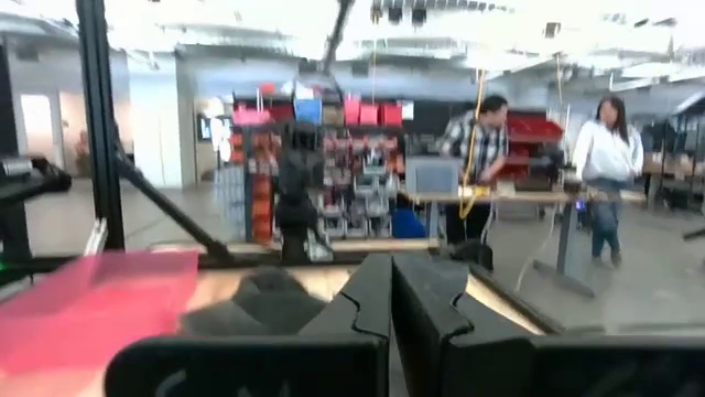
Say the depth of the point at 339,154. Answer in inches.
Its depth is about 94 in.
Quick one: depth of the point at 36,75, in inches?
Around 157 in.
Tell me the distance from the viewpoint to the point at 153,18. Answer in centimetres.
Close to 436 cm.
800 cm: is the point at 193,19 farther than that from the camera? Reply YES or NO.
NO
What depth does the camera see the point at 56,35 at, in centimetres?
That's 397 cm.
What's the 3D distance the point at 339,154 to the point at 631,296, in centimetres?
~242 cm
